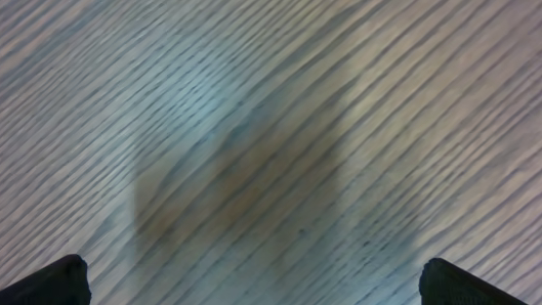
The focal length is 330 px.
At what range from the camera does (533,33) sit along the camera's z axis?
183 mm

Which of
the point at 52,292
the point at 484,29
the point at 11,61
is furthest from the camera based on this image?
the point at 484,29

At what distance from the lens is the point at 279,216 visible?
0.18 metres

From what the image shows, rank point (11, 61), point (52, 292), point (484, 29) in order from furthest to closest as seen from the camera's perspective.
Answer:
point (484, 29)
point (11, 61)
point (52, 292)

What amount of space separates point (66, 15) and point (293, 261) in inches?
6.74

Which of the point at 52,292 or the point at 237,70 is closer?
the point at 52,292

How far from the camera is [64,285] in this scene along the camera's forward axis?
0.269 feet

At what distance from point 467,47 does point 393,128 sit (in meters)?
0.06

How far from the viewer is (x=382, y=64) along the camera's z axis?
17.6 cm

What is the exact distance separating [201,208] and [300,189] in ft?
0.17

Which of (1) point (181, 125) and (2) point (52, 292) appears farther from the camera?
(1) point (181, 125)

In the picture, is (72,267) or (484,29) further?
(484,29)

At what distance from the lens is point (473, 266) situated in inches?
7.38

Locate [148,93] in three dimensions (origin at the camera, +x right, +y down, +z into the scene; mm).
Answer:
(-62, -30, 167)

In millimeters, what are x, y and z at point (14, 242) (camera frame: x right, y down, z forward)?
(-131, 46, 165)

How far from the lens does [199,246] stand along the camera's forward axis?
0.569ft

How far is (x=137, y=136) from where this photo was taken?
0.17 meters

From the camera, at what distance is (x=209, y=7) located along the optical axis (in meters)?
0.17

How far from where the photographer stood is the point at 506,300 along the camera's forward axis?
0.07m

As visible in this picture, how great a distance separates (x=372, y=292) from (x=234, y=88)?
0.13 m

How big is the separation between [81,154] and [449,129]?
0.637 ft

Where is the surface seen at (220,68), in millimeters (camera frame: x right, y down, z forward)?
(-26, -43, 169)

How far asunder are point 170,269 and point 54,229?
2.46 inches
